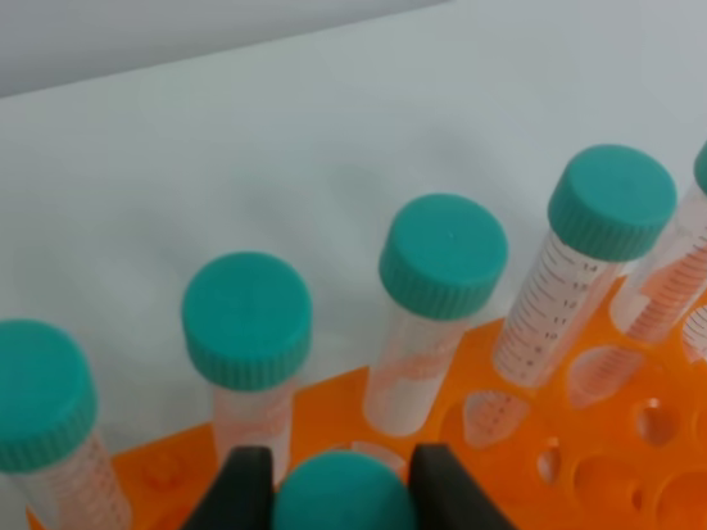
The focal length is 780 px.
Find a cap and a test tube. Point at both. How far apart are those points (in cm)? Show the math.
Cap: at (443, 262), depth: about 13.9 cm
Test tube: at (14, 388), depth: about 12.0 cm
Difference in the image plane: about 7.2 cm
Depth difference = 13.9 - 12.0 = 1.9 cm
Straight-line distance = sqrt(difference in the image plane^2 + depth difference^2) = sqrt(7.2^2 + 1.9^2) = 7.4 cm
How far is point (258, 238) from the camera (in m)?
0.305
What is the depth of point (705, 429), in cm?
20.3
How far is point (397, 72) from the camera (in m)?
0.376
